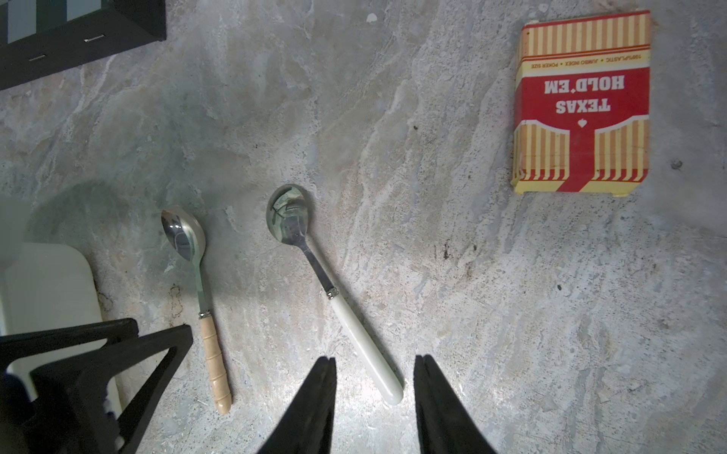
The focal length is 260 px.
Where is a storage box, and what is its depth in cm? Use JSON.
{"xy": [581, 82], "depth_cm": 14.8}
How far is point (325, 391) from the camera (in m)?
0.077
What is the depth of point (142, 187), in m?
0.243
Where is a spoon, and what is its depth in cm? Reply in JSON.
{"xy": [286, 216], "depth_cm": 20.2}
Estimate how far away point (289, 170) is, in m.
0.211
